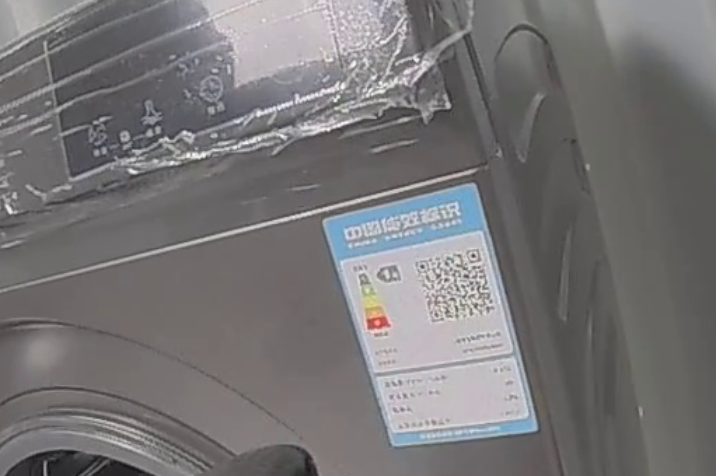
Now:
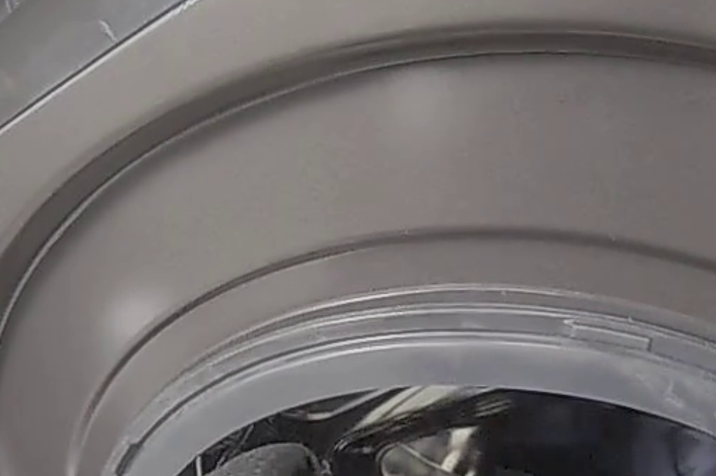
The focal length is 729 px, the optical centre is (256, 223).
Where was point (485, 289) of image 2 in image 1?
[122, 421]
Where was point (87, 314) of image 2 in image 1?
out of view
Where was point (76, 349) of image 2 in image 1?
out of view
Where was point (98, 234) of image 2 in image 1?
out of view
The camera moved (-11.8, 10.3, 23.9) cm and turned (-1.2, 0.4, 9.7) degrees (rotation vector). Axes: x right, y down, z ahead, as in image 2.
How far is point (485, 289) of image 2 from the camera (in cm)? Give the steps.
Same point in image 1: (122, 421)
Lens distortion: small
Corrected for the turn = (122, 421) rotated by (1.2, -0.4, -9.7) degrees = (151, 425)
Parallax in x = 151 - 485 = -334 px
Pixels from centre = 151 - 256 = -105 px
Depth = (focal length × move right - pixels from centre × move ahead) / parallax = (729 × (-11.8) - (-105) × 23.9) / (-334) = (-8602.2 - (-2509.5)) / (-334) = -6092.7 / (-334) = 18.2 cm
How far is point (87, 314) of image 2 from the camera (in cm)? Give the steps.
Same point in image 1: out of view, so can't triangulate
Estimated depth ≈ 23.3 cm
